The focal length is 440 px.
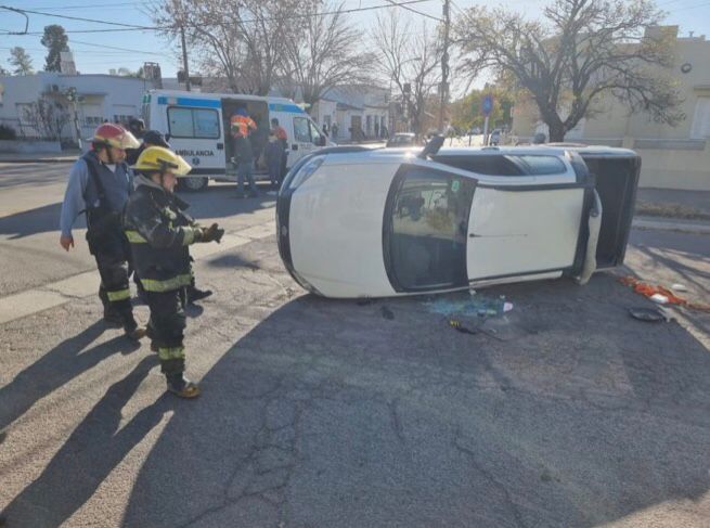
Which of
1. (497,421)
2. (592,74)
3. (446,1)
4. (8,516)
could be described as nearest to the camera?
(8,516)

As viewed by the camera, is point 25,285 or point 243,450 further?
point 25,285

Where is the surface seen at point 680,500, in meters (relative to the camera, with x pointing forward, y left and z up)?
(2.27, -1.69, -1.23)

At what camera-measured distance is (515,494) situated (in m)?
2.27

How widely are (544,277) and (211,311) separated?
12.0 ft

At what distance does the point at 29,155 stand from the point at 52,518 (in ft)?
93.2

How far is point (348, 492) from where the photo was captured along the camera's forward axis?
2273 millimetres

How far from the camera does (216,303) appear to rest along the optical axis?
4.74 m

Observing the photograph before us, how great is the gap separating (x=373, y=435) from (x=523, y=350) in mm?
1758

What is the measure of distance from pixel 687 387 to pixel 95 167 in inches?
200

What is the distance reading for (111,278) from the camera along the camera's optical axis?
3777mm

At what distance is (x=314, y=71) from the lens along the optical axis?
28.7m

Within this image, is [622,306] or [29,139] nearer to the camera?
[622,306]

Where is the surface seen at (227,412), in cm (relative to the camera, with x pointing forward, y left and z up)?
(291, 85, -99)

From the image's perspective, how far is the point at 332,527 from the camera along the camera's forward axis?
2066 mm

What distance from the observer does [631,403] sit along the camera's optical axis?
121 inches

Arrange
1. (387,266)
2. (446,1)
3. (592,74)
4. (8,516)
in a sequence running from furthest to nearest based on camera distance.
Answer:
(446,1), (592,74), (387,266), (8,516)

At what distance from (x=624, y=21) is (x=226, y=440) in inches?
644

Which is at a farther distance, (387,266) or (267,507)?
(387,266)

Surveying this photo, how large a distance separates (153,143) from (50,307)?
6.52 ft

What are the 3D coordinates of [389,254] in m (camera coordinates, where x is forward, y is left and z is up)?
(4.35, -0.35, 0.10)

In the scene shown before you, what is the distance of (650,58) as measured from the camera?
13.8 meters

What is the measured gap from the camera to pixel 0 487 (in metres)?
2.28
